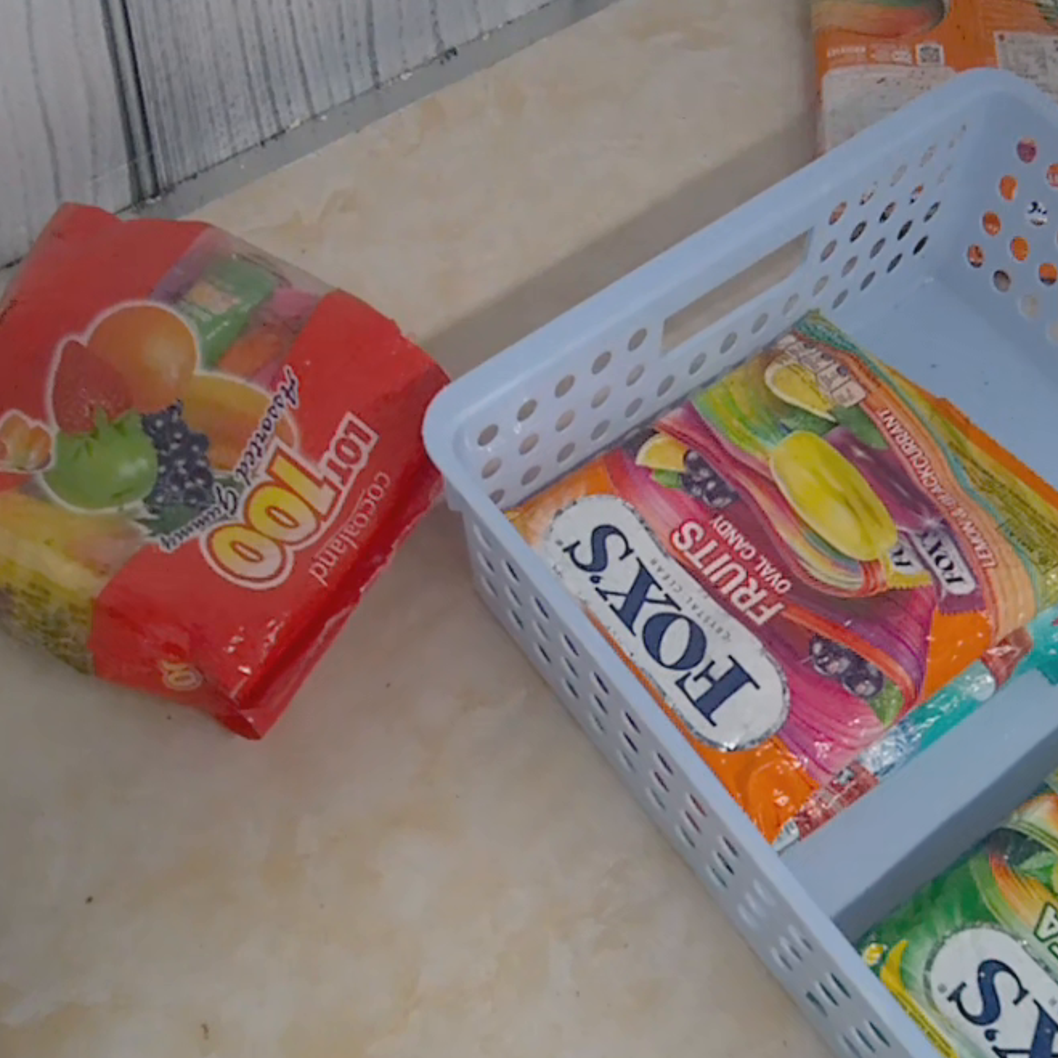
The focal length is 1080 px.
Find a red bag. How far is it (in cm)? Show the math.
Pixel: (154, 459)
Edges: (25, 632), (287, 265)
Size in the image = sqrt((287 - 25)^2 + (632 - 265)^2) = 451 px
True size: about 14.1 cm
Distance from the camera = focal length * true size / size in the image = 1080 * 14.1 / 451 = 33.8 cm
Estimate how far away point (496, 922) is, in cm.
33.1
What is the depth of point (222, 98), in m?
0.451
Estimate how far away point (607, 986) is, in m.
0.325
